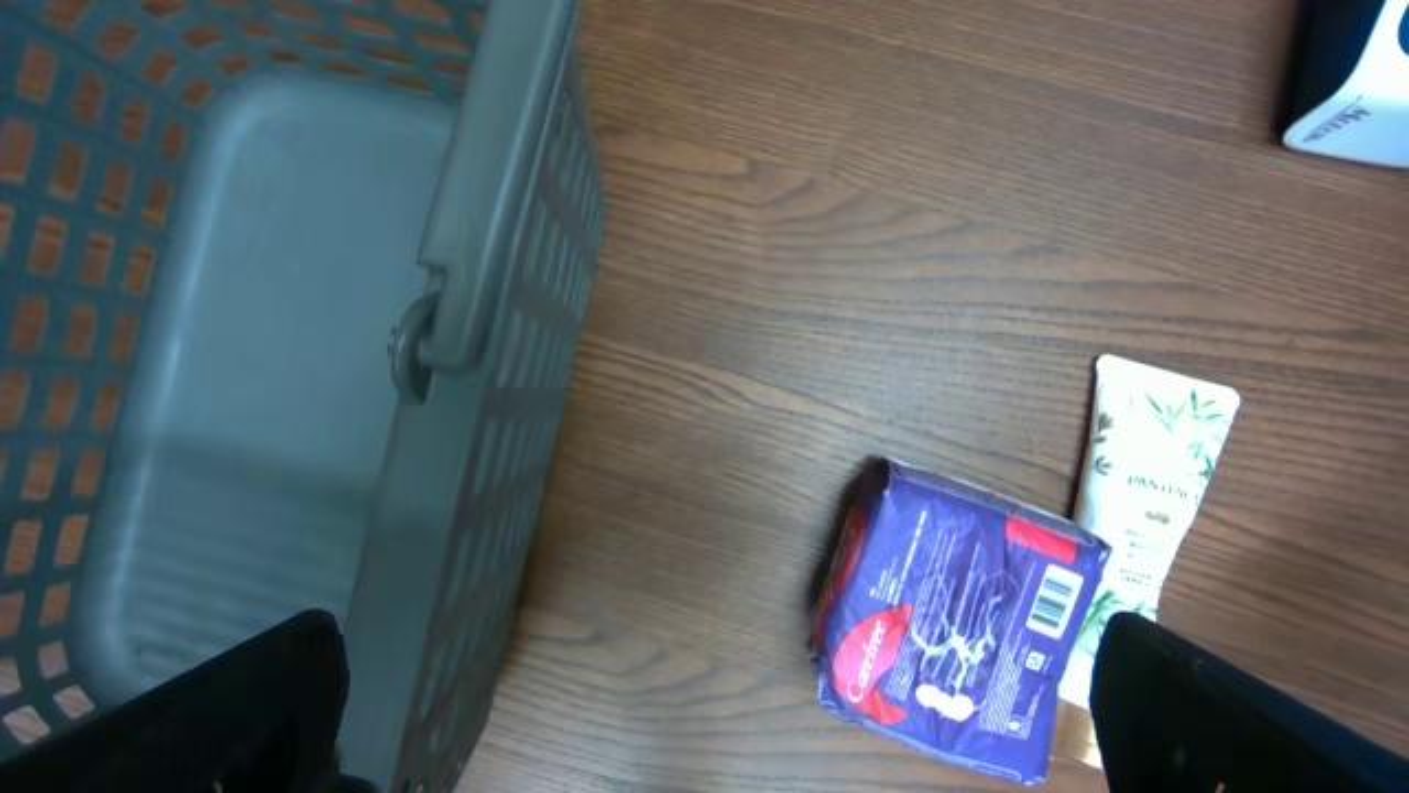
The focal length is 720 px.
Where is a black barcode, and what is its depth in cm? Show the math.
Location: (1060, 587)
Opposite edges: (1042, 634), (1066, 572)
Size in pixels = √((1066 - 1042)² + (634 - 572)²) = 66 px
Physical size ≈ 3.2 cm
Distance from the camera = focal length × physical size / size in pixels = 720 × 3.2 / 66 = 34.9 cm
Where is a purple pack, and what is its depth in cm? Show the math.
Location: (965, 571)
Opposite edges: (914, 748), (989, 492)
Size in pixels = √((989 - 914)² + (748 - 492)²) = 267 px
Physical size ≈ 13.1 cm
Distance from the camera = focal length × physical size / size in pixels = 720 × 13.1 / 267 = 35.3 cm
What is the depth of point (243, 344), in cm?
41.7
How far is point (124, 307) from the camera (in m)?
0.386
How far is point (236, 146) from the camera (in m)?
0.415
